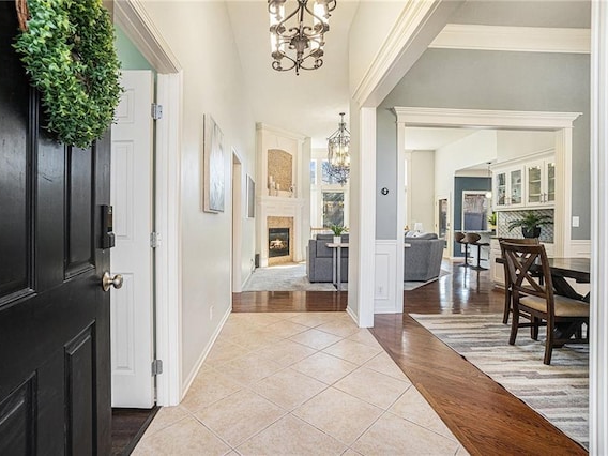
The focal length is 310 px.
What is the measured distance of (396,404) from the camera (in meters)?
1.96

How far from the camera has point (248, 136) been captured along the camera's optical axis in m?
6.23

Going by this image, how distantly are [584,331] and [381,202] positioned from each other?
8.13 feet

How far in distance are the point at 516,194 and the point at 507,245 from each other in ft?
13.5

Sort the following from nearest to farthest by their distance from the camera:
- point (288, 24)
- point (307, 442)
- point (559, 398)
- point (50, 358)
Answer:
1. point (50, 358)
2. point (307, 442)
3. point (559, 398)
4. point (288, 24)

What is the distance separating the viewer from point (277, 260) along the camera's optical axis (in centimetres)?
816

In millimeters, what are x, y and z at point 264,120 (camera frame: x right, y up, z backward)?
(-950, 2582, -7464)

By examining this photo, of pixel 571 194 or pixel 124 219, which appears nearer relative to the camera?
pixel 124 219

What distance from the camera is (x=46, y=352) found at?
30.4 inches

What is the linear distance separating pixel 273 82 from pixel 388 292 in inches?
158

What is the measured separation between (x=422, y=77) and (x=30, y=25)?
164 inches

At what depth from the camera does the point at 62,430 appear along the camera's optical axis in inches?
33.4

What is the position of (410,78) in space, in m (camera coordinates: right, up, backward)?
(1.31, 1.85, -3.92)

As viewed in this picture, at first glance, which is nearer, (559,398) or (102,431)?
(102,431)

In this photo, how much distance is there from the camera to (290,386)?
213 centimetres

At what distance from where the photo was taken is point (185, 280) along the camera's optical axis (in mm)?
2068

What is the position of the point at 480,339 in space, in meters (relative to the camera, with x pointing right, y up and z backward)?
(1.68, -1.07, -3.05)

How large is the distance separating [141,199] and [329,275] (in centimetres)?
435

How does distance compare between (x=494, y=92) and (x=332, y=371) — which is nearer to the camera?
(x=332, y=371)

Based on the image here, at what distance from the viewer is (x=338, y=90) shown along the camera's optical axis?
5724 mm

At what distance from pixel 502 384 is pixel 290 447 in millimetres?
1590

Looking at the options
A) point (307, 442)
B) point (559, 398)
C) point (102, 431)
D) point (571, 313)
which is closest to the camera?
point (102, 431)

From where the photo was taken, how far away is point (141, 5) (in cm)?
139
